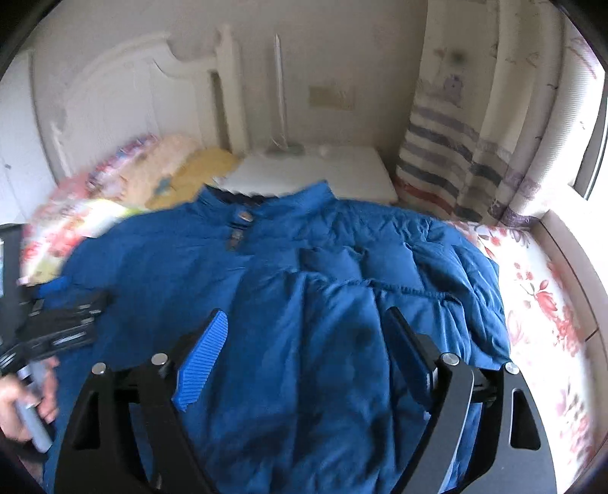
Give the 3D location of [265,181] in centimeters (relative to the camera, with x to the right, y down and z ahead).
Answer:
(-12.1, -21.1, 67.5)

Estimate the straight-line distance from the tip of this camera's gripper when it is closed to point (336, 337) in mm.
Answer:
25

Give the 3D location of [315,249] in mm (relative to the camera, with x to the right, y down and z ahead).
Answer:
(8, -2, 204)

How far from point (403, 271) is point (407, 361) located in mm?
105

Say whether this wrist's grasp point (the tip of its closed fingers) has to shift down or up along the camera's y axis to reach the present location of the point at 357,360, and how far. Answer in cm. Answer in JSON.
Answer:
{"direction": "down", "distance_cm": 2.8}

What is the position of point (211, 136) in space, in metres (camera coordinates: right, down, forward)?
(-0.405, -0.491, 0.861)

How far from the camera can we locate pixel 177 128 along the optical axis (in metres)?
0.823

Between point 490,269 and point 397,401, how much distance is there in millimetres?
157

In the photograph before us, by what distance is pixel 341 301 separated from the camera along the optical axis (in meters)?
0.149

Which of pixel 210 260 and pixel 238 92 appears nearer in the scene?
pixel 210 260

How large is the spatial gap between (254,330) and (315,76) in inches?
35.24

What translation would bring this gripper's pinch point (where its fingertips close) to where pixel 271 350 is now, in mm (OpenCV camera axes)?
(-22, 23, 4)

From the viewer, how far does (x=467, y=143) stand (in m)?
0.444

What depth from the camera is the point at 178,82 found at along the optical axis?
0.674m

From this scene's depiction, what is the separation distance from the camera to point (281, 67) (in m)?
0.656

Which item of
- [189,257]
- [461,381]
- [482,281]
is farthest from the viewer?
[189,257]

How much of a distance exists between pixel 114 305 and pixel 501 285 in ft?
1.345

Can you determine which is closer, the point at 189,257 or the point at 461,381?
the point at 461,381

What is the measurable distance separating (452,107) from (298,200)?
0.549 metres

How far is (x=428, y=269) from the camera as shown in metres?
0.174

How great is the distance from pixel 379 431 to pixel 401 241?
16.2 cm

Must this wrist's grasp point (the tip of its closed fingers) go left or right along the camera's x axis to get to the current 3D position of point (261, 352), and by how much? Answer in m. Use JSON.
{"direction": "left", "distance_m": 0.028}

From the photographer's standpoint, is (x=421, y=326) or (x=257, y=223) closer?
(x=421, y=326)

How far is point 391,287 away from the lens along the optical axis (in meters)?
0.156

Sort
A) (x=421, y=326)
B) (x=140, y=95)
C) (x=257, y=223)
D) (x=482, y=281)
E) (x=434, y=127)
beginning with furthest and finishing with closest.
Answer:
(x=140, y=95)
(x=434, y=127)
(x=257, y=223)
(x=482, y=281)
(x=421, y=326)

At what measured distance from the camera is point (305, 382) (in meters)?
0.123

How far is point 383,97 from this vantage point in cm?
72.4
